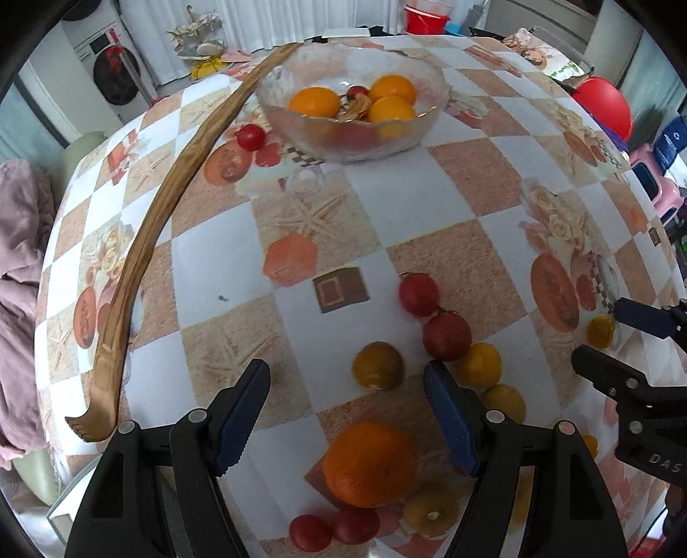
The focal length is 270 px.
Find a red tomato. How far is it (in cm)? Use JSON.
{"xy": [418, 291], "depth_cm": 11.8}
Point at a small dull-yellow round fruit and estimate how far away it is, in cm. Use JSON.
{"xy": [504, 398], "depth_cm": 9.6}
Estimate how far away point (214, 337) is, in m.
0.130
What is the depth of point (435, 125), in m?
0.172
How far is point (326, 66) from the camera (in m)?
0.156
